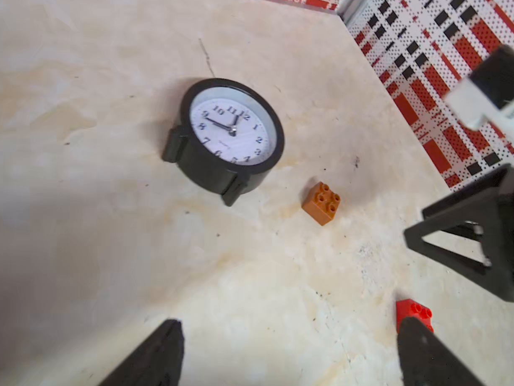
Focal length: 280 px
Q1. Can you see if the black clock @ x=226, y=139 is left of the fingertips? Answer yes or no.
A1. yes

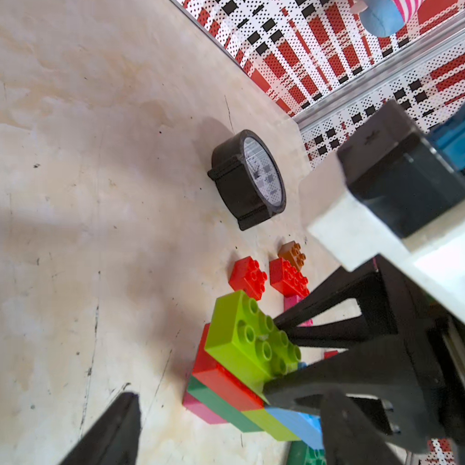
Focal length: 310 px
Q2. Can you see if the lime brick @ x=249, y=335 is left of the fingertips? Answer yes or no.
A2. no

